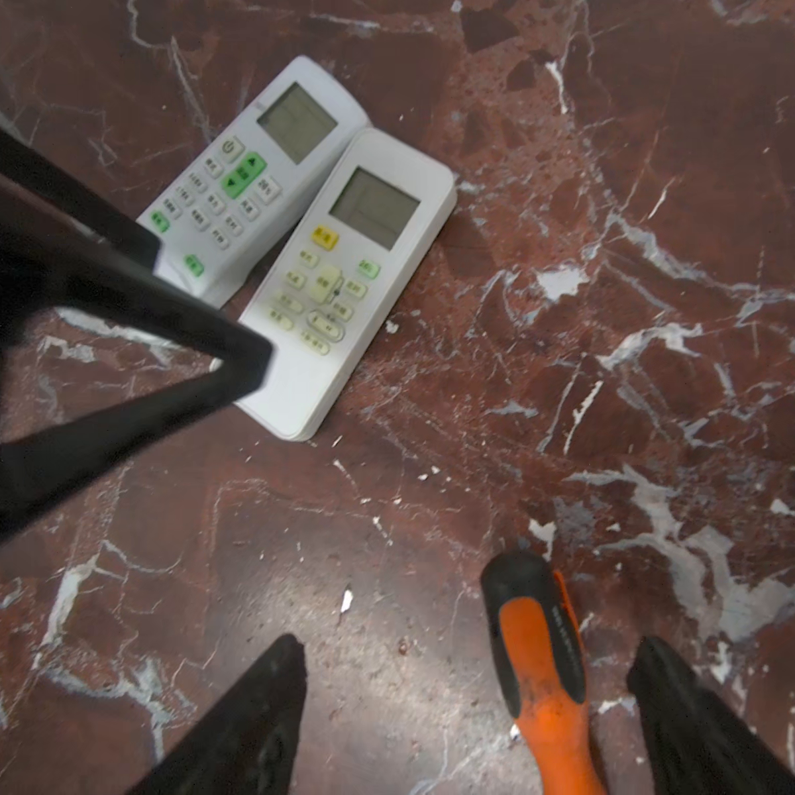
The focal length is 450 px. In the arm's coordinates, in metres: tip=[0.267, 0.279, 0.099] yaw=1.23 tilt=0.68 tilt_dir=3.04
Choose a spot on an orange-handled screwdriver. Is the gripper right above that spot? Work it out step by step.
Orange-handled screwdriver: pixel (534, 638)
Going straight down, the gripper lands at: (492, 592)
Offset right in the image ≈ 0.014 m
Offset up in the image ≈ -0.012 m
Image right, in the arm's axes = (cos(yaw), sin(yaw)) = (cos(1.23), sin(1.23)) = (0.334, 0.942)
Image up, in the arm's axes = (-sin(yaw), cos(yaw)) = (-0.942, 0.334)
Move = offset right × image right + offset up × image up = 0.014 × (0.334, 0.942) + (-0.012) × (-0.942, 0.334) = (0.016, 0.009) m
New position = tip + move = (0.267, 0.279) + (0.016, 0.009) = (0.283, 0.288) m
Length of the move = √(0.016² + 0.009²) = 0.018 m
Lined up (within 0.02 m)? 0.018 < 0.02, so yes
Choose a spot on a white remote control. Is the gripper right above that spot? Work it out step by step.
White remote control: pixel (331, 288)
Going straight down, the gripper lands at: (492, 592)
Offset right in the image ≈ -0.071 m
Offset up in the image ≈ 0.115 m
Image right, in the arm's axes = (cos(yaw), sin(yaw)) = (cos(1.23), sin(1.23)) = (0.334, 0.942)
Image up, in the arm's axes = (-sin(yaw), cos(yaw)) = (-0.942, 0.334)
Move = offset right × image right + offset up × image up = -0.071 × (0.334, 0.942) + 0.115 × (-0.942, 0.334) = (-0.132, -0.028) m
New position = tip + move = (0.267, 0.279) + (-0.132, -0.028) = (0.135, 0.251) m
Length of the move = √((-0.132)² + (-0.028)²) = 0.135 m
Lined up (within 0.02 m)? 0.135 ≥ 0.02, so no
